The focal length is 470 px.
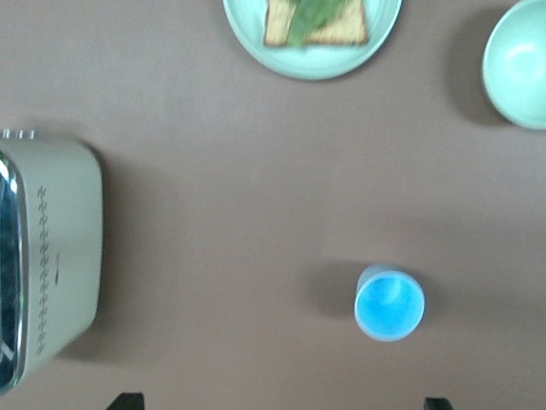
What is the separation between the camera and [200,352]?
625 mm

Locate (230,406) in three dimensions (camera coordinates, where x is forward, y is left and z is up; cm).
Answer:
(63.1, 5.8, -27.6)

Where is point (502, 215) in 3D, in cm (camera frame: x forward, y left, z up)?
(56.6, -28.6, -1.2)

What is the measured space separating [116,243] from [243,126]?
22.0 centimetres

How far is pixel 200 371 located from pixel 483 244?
40.6 cm

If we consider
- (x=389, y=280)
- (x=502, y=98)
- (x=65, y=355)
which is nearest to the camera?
(x=502, y=98)

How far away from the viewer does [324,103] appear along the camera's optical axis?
57.1 cm

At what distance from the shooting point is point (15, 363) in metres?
0.456

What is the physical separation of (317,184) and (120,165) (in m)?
0.244

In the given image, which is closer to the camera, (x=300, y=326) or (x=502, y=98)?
(x=502, y=98)

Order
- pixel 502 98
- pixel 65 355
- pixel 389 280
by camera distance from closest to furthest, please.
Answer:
pixel 502 98 → pixel 389 280 → pixel 65 355

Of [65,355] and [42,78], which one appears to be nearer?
[42,78]

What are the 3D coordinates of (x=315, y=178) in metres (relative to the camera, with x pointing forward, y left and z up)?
(0.583, -0.052, 0.031)

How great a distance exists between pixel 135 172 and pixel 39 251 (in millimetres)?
171

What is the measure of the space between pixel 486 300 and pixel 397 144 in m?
0.232

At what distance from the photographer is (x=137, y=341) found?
63.2 centimetres

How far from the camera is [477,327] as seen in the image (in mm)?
585

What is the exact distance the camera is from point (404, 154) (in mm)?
569

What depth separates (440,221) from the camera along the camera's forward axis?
0.574 m

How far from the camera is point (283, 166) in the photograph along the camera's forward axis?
23.04 inches

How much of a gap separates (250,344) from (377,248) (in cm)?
21.0

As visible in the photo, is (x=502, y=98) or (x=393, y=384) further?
(x=393, y=384)

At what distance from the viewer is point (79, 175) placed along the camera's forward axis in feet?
1.773
